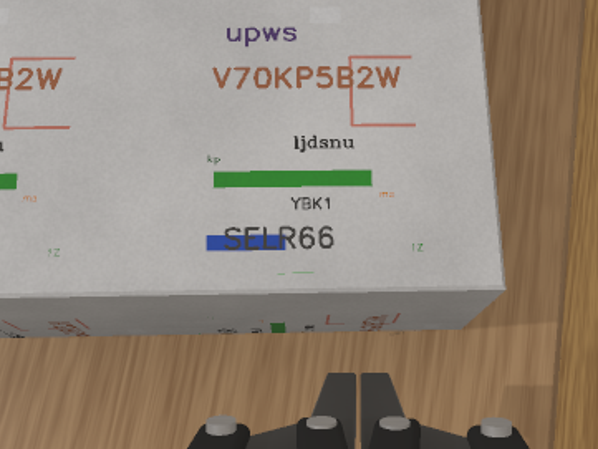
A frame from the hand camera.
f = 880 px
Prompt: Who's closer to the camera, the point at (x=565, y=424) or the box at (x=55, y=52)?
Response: the box at (x=55, y=52)

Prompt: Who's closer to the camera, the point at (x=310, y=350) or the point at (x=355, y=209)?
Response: the point at (x=355, y=209)

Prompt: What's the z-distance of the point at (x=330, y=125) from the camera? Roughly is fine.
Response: It's about 19 centimetres away.

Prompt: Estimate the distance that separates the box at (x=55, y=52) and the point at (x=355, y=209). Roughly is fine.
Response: 7 centimetres

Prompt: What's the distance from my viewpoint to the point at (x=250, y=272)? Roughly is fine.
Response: I'd estimate 18 centimetres.

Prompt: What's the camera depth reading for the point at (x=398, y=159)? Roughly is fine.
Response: 19 centimetres.

